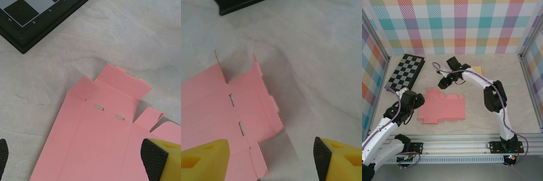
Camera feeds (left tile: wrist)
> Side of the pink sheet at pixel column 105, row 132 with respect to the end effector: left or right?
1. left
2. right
2.
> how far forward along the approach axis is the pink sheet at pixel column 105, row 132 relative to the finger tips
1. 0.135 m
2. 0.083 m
1.
